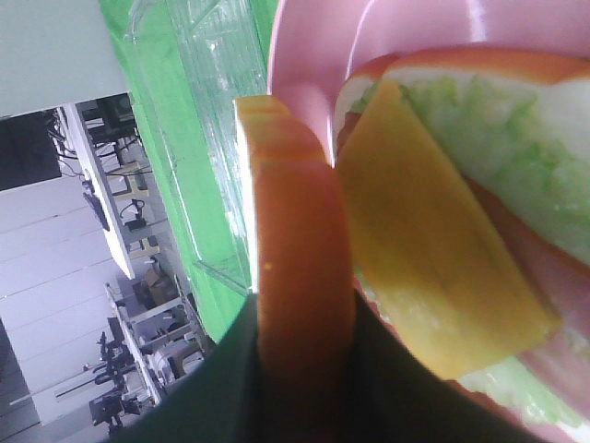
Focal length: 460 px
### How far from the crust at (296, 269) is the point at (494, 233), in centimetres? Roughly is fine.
7 cm.

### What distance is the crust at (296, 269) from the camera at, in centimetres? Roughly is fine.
8 cm.

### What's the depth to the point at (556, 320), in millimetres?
118 mm.

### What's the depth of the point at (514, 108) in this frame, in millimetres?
119 mm.

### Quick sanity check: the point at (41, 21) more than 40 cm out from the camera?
Yes.

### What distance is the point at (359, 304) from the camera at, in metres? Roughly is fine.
0.11 m.

